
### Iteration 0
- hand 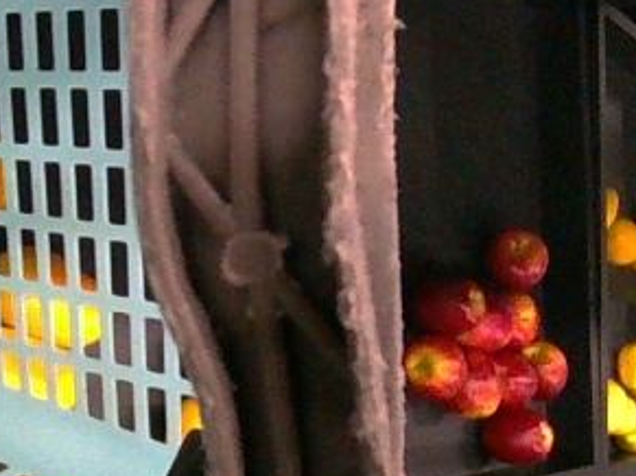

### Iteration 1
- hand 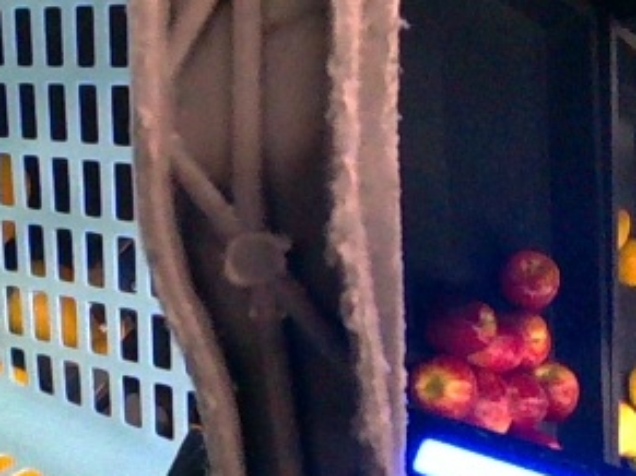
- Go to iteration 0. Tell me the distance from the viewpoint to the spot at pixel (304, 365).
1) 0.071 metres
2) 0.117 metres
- 1
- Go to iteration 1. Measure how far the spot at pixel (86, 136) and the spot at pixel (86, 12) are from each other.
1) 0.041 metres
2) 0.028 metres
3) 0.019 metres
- 1
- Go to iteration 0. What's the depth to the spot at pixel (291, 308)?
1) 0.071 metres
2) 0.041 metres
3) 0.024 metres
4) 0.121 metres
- 1
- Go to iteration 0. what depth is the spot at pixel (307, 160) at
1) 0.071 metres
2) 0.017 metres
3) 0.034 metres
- 1
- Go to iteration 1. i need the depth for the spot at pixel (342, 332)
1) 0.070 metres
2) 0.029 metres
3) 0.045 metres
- 1
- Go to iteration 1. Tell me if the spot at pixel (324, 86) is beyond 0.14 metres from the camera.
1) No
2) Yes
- 1
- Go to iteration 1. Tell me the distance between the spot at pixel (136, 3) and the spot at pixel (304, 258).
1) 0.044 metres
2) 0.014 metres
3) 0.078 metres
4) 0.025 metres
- 4
